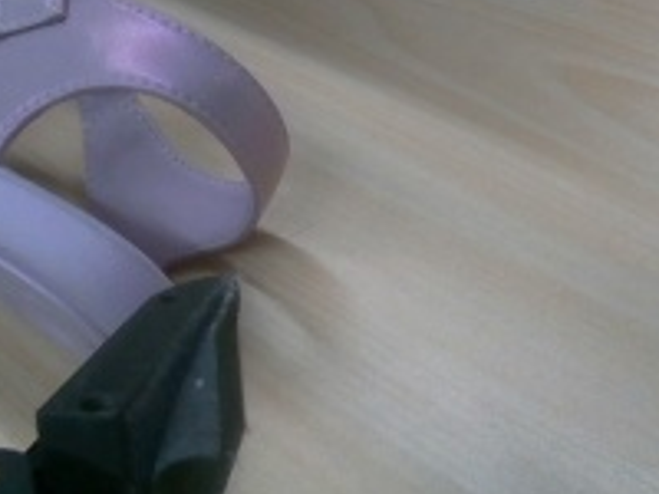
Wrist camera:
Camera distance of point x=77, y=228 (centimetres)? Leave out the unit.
12.2

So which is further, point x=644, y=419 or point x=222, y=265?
point x=222, y=265

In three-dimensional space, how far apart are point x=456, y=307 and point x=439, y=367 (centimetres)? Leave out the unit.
1.5

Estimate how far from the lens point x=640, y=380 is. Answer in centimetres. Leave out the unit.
13.6

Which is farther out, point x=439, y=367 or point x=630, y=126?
point x=630, y=126

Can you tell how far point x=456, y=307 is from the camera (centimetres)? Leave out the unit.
15.6

